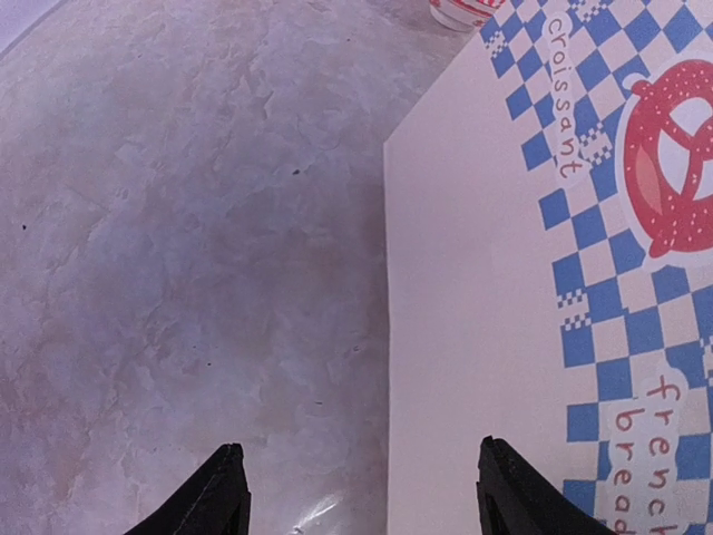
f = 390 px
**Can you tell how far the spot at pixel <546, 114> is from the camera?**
About 4.7 inches from the camera.

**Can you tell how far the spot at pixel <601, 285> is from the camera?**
About 3.7 inches from the camera.

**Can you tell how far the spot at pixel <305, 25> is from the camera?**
About 11.6 inches from the camera.

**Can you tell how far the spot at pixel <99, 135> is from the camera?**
About 8.6 inches from the camera.

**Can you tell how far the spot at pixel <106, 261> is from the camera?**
About 7.8 inches from the camera.

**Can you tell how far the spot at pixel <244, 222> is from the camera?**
About 8.9 inches from the camera.

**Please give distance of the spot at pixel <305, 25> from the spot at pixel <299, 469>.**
Approximately 13.2 inches.

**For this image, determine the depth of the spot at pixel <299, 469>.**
The depth is 7.5 inches.

